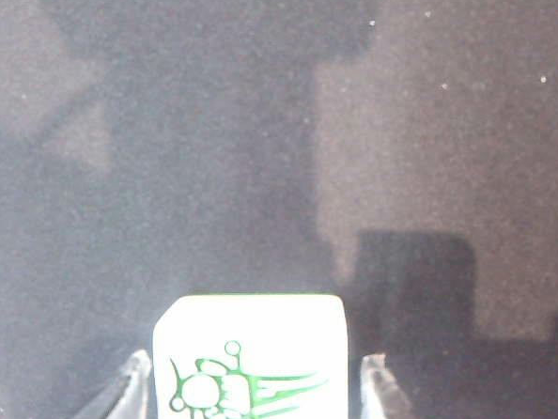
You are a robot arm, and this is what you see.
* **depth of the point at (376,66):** 106 millimetres
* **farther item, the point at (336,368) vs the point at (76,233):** the point at (76,233)
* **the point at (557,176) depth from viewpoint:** 105 millimetres
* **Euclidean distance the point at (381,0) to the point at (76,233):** 101 millimetres
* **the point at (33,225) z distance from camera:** 121 millimetres
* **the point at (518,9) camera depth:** 101 millimetres
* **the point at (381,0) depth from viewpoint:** 104 millimetres
